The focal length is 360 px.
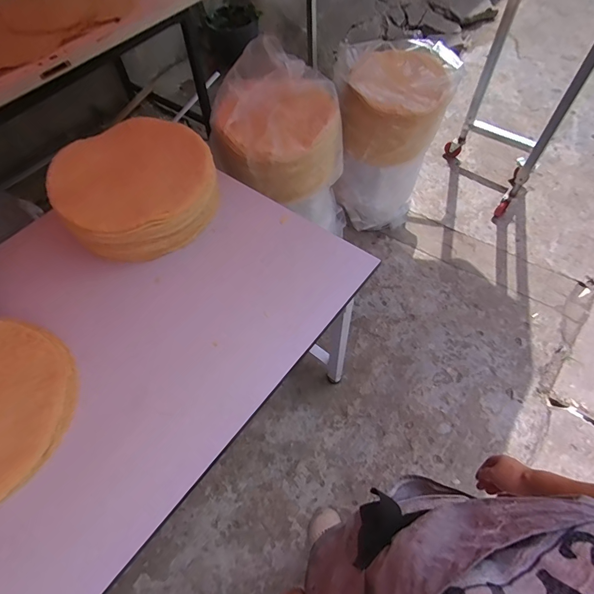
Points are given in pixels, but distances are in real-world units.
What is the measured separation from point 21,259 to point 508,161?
88.81 inches

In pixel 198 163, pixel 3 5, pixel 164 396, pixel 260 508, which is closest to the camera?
pixel 164 396

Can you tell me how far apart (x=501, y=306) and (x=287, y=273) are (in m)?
1.181

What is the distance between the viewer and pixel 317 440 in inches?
51.72

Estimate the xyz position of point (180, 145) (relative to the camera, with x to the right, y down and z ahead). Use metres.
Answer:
(-0.281, -0.366, 0.866)

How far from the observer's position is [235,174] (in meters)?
1.080

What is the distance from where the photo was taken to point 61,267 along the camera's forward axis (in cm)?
84.7

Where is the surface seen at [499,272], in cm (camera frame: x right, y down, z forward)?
(93.9, -11.3, 165.9)

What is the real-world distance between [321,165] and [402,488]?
88.8 centimetres

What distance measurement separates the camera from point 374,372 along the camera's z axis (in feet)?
4.705

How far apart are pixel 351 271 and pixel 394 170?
33.84 inches

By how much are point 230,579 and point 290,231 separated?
1.107 metres

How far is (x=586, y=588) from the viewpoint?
0.200m

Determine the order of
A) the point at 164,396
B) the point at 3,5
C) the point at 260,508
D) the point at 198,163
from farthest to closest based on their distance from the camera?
the point at 3,5 > the point at 260,508 > the point at 198,163 > the point at 164,396

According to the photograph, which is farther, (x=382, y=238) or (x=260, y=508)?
(x=382, y=238)

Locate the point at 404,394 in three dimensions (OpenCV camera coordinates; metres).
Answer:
(0.417, 0.375, 1.383)

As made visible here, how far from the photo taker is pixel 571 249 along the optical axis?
5.618 feet

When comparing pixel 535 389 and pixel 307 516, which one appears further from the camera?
pixel 535 389

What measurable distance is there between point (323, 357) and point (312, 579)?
2.673ft

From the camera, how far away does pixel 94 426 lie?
658mm

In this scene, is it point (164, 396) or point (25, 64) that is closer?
point (164, 396)

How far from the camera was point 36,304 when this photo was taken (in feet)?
2.593

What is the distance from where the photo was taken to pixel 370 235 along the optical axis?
1748 mm
